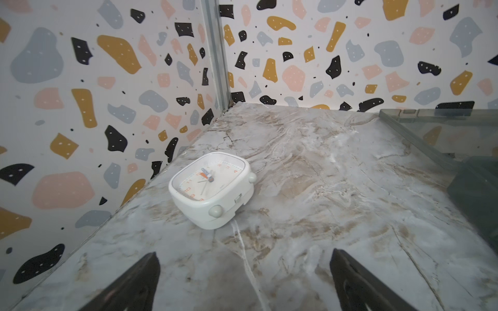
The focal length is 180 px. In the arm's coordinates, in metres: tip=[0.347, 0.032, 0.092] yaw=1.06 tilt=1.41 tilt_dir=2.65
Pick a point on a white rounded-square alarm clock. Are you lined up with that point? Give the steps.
White rounded-square alarm clock: pixel (211, 187)
Going straight down, the gripper lands: below the image
Offset right in the image: about -0.043 m
Offset up in the image: about 0.110 m
Image right, in the arm's axes = (cos(yaw), sin(yaw)) = (cos(1.06), sin(1.06)) = (0.489, 0.872)
Image up, in the arm's axes = (-sin(yaw), cos(yaw)) = (-0.872, 0.489)
Move = offset right * image right + offset up * image up = -0.043 * (0.489, 0.872) + 0.110 * (-0.872, 0.489) = (-0.117, 0.016) m
Target = tip + move = (0.347, 0.032) + (-0.117, 0.016) = (0.230, 0.048) m
Length of the move = sqrt((-0.117)^2 + 0.016^2) = 0.118 m
Lined up (within 0.02 m)? 0.118 >= 0.02, so no
